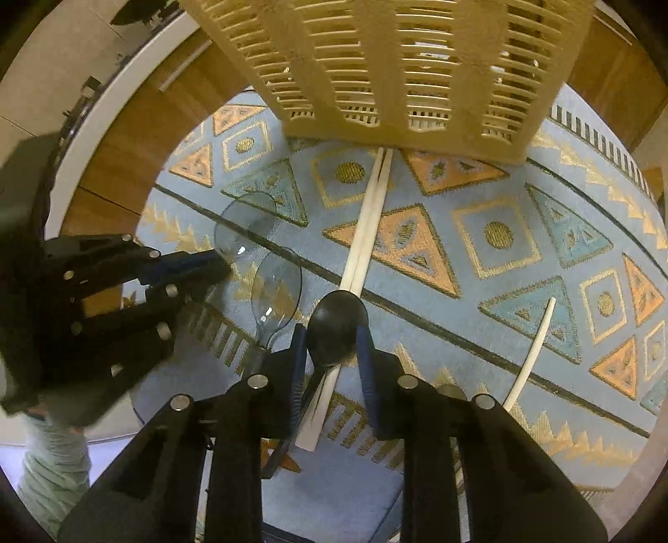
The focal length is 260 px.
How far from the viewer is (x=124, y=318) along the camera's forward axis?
96 millimetres

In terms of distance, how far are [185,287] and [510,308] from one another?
0.631ft

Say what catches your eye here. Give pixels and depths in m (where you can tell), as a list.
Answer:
- green ribbed sleeve (54, 450)
- slatted cream basket (400, 62): 0.086 m
- black spoon (337, 323): 0.128 m
- single pale chopstick (532, 351): 0.112 m
- light-blue mat (501, 233): 0.128 m

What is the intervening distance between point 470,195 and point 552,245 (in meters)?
0.064

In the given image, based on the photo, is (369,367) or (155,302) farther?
(155,302)

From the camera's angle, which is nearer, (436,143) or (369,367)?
(369,367)

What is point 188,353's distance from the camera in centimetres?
17.7

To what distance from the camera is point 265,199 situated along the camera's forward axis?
0.177m

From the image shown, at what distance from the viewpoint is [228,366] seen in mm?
164

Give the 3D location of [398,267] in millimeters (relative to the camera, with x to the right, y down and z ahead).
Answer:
(37, -3, 143)

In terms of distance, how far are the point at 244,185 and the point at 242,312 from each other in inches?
3.87

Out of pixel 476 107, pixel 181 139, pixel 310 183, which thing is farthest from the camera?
pixel 181 139

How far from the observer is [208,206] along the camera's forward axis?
19.4cm

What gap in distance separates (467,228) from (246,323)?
0.154 m

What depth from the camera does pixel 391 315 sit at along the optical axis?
0.460ft

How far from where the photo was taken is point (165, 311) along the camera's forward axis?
0.118 metres

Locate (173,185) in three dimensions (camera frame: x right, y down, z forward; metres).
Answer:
(-0.166, -0.090, 0.218)

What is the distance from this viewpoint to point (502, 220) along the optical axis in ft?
0.424
